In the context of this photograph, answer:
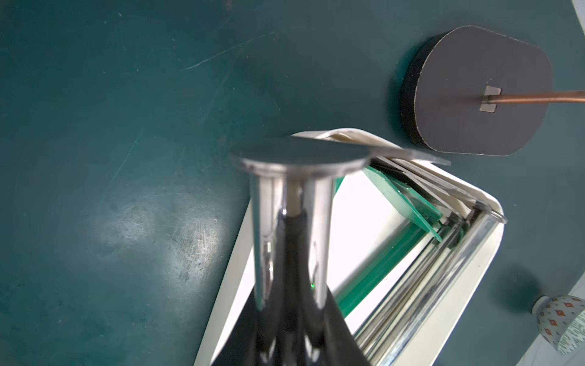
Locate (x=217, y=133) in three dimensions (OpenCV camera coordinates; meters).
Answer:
(-0.064, -0.036, 0.181)

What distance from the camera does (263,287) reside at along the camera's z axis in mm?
64

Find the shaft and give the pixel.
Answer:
(291, 222)

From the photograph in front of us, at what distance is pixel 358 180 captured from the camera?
232 millimetres

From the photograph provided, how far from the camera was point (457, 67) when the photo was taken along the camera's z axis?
0.699 feet

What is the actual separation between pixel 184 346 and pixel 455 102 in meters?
0.392

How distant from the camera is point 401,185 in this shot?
18.5 centimetres

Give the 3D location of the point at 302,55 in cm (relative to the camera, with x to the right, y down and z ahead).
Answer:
(1.2, -10.2, 18.5)

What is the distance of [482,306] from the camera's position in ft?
1.260

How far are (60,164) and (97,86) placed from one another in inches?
2.48

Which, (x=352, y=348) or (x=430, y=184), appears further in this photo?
(x=430, y=184)

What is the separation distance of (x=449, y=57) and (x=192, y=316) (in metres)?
0.369

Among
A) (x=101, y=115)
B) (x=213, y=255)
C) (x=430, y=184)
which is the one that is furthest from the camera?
(x=213, y=255)

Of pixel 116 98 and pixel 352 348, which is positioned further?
pixel 116 98

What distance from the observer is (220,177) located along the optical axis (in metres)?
0.191

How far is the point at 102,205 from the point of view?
170 millimetres

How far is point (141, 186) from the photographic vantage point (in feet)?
0.573

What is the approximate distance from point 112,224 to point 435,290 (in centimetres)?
30.8
